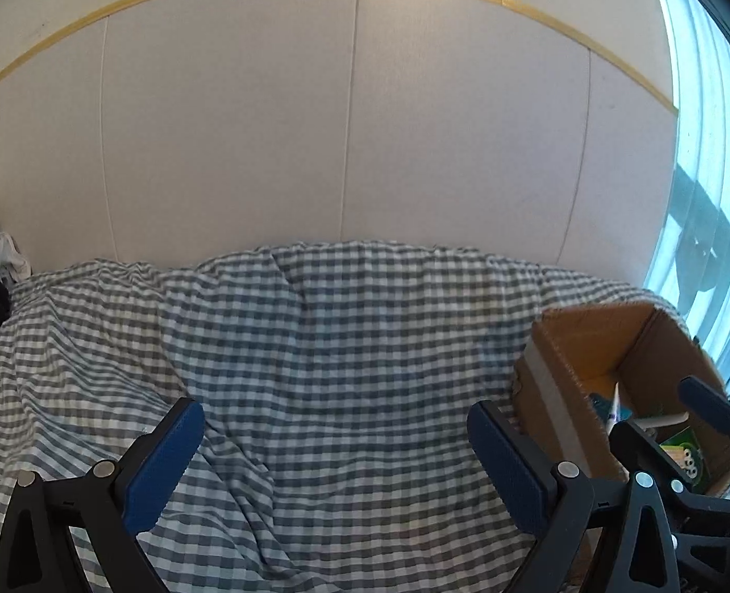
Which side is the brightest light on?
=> The right side
From the camera's point of view, is the point at (x=183, y=565) or the spot at pixel (x=607, y=348) farther away?
=> The spot at pixel (x=607, y=348)
Determine the distance from the pale panelled wall at pixel (x=347, y=136) to the point at (x=453, y=126).
=> 15.1 centimetres
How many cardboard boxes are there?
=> One
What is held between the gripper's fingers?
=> Nothing
Using depth, how far is the spot at pixel (x=607, y=348) from the point at (x=213, y=564)?
=> 50.6 centimetres
